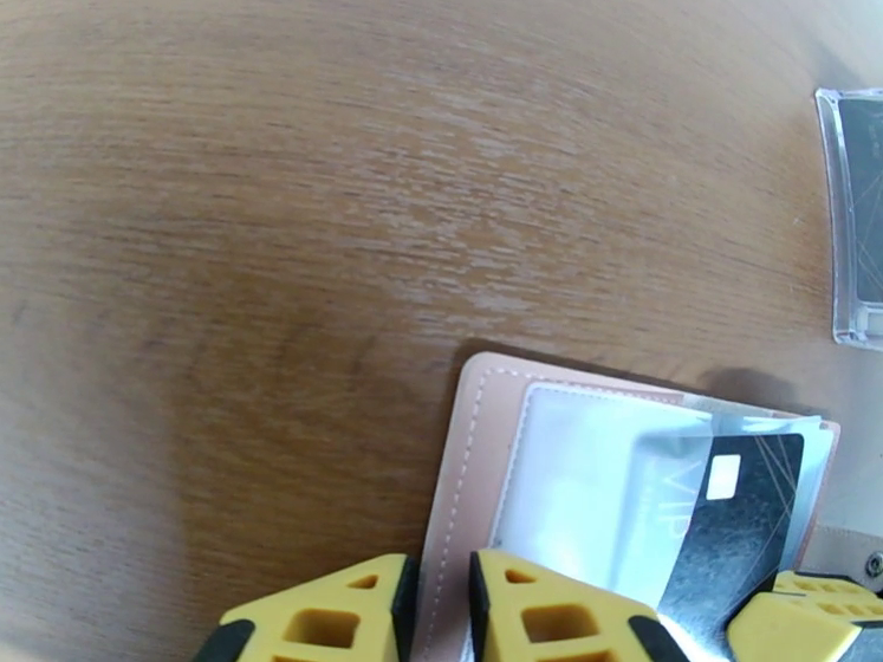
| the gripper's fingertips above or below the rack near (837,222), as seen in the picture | below |
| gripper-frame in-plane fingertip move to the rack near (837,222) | right: 14.3cm, then up: 5.2cm |
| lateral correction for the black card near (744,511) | right |
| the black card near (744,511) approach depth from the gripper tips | 0.9cm |
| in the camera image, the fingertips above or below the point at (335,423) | below |
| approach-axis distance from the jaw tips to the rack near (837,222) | 7.9cm |
